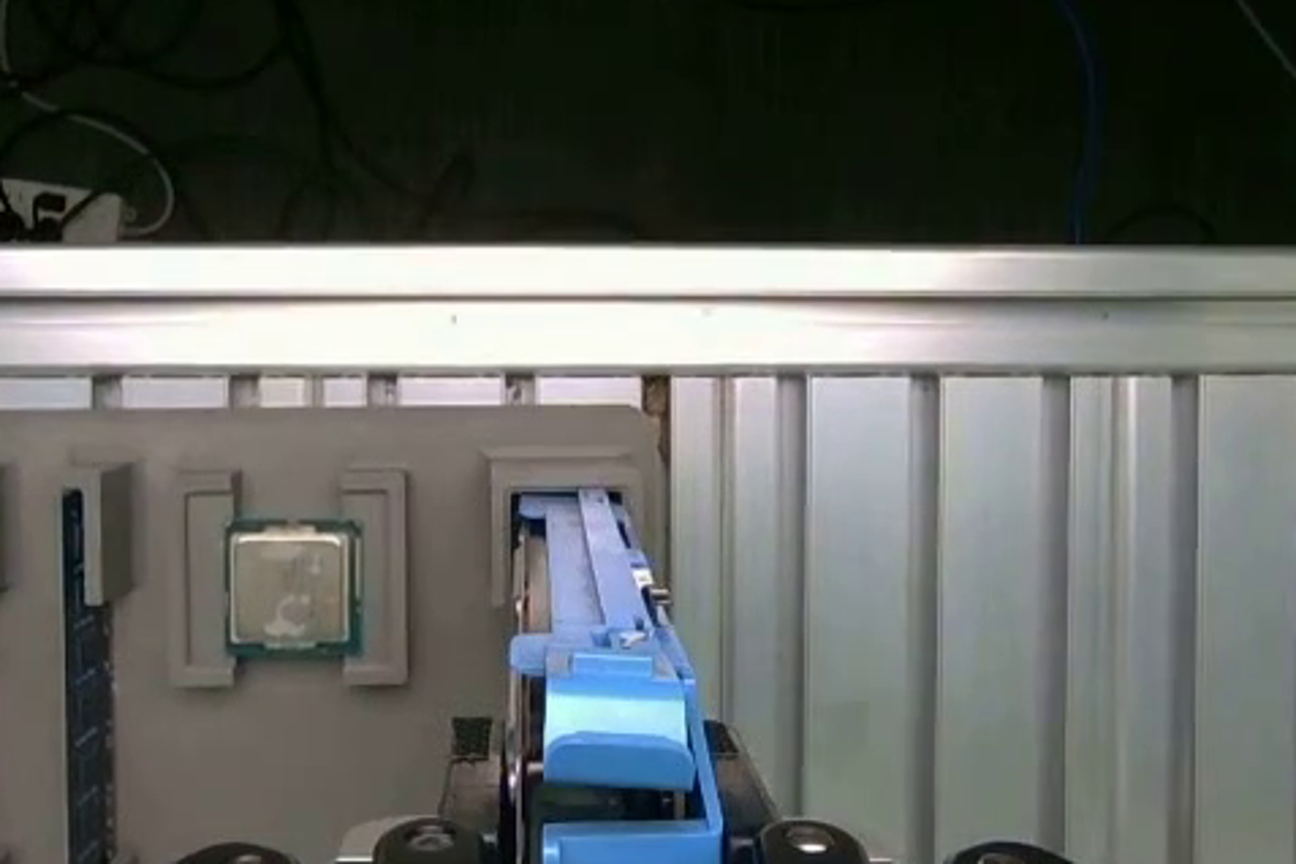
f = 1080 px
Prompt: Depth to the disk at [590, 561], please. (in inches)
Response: Approx. 8.0 in.

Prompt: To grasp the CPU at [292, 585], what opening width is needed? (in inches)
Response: Approx. 1.4 in.

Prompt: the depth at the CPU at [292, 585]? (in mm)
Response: Approx. 293 mm.

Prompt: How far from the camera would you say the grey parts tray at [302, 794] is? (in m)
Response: Approx. 0.307 m.

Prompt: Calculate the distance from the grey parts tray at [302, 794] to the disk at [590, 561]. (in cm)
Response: Approx. 15.8 cm.

